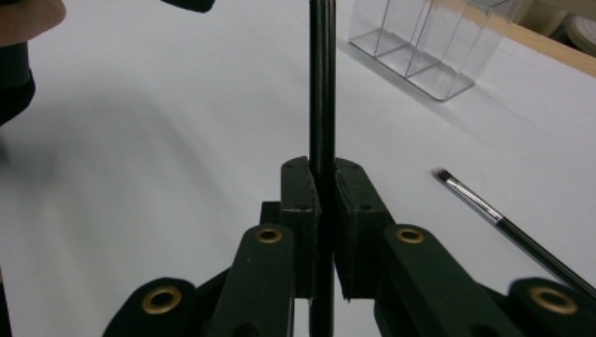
Q1. What distance separates the point at (422, 23) from the camera, in cm?
A1. 26.7

Q2. Given the makeup brush @ (321, 83) and the point at (388, 195), return the one farther from the camera.
A2. point at (388, 195)

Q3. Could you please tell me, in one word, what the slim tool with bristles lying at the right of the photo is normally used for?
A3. Makeup

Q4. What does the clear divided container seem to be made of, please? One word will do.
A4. Plastic

Q5. what is distance of the point at (88, 302) to the camera
I need it in cm.
A5. 16.7

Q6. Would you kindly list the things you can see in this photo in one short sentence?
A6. A black gripper holding a black rod, a small brush, a clear divided container and part of a person's hand are in view on a white surface.

